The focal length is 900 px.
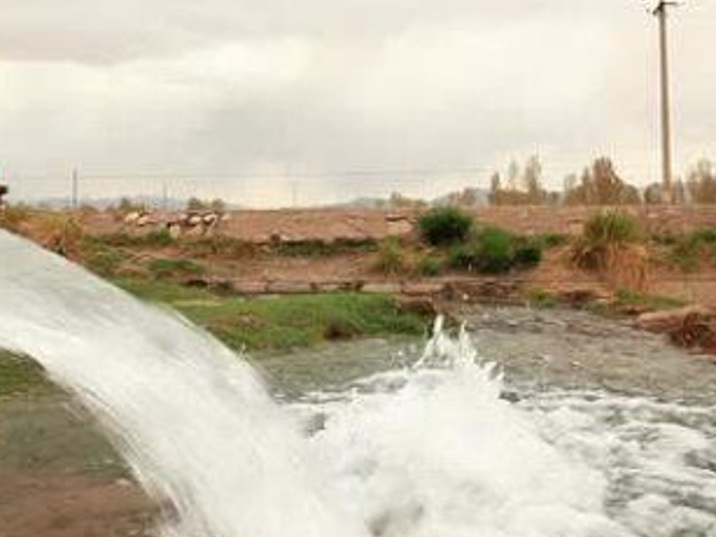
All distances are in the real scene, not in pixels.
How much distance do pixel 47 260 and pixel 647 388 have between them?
614 centimetres

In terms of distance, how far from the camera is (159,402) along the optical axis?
4568 mm

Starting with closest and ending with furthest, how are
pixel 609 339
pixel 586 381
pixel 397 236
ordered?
pixel 586 381 → pixel 609 339 → pixel 397 236

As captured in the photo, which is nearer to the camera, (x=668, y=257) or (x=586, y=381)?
(x=586, y=381)

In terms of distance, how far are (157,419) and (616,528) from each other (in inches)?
94.9

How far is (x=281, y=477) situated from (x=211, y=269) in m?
14.7

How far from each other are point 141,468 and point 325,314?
7.20 m

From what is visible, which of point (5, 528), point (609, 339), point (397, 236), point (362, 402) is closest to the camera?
point (5, 528)

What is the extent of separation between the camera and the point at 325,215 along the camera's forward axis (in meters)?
24.5

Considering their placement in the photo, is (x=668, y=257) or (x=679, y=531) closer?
(x=679, y=531)

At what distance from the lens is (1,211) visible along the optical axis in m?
17.5

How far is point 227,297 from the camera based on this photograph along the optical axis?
15224mm

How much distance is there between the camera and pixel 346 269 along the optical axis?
790 inches

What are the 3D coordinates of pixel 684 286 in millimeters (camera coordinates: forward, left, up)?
(17522, -6059, -294)

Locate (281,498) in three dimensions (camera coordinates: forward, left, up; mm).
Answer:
(4803, 411, -1193)

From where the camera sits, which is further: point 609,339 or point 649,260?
point 649,260

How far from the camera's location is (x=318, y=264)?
68.1 feet

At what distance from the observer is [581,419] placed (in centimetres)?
733

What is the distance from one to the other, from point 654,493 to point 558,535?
1.08 metres

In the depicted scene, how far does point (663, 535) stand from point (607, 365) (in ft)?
17.1

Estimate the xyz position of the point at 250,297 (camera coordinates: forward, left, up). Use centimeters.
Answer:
(1526, 183, -49)

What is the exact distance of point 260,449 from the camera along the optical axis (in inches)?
204

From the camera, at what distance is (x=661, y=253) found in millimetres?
20279
